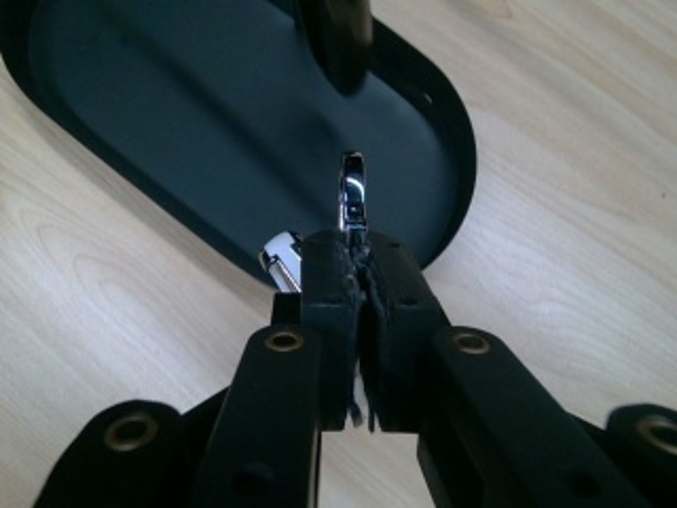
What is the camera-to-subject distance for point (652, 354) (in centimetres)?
26.9

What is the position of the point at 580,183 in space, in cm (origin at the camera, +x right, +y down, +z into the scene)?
(14.4, -4.2, 28.2)

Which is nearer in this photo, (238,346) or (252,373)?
(252,373)

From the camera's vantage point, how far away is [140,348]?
252 mm

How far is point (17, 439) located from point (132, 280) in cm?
10.5

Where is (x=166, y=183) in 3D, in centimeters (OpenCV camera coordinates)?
(-10.2, -4.2, 26.6)

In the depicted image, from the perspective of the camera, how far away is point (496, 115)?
0.936 feet

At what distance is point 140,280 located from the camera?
0.846 feet

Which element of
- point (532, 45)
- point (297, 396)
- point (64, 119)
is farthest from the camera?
point (532, 45)

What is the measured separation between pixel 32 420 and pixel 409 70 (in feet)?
0.96

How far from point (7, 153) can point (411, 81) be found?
0.810 ft

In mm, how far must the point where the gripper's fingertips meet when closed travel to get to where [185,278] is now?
173

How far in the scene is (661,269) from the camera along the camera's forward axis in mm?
277

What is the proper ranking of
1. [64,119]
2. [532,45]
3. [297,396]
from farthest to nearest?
[532,45], [64,119], [297,396]

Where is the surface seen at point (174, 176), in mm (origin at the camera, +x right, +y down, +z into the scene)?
(-97, -46, 267)

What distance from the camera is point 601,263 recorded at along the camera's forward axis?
27.5 centimetres

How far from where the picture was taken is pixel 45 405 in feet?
0.80

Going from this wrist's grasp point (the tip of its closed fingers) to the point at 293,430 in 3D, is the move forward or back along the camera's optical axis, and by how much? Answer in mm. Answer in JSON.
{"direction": "back", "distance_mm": 58}

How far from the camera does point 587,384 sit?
264mm

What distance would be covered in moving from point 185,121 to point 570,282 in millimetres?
245

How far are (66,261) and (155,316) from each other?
0.06m

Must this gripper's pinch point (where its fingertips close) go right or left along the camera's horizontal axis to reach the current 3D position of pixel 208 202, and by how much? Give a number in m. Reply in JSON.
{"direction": "left", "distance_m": 0.079}

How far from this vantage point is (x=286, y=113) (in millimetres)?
276

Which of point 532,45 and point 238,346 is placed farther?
point 532,45

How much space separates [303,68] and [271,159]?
6.1 centimetres

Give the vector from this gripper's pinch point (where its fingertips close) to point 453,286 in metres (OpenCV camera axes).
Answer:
(0.063, 0.012, 0.155)

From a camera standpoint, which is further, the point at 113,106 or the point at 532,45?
the point at 532,45
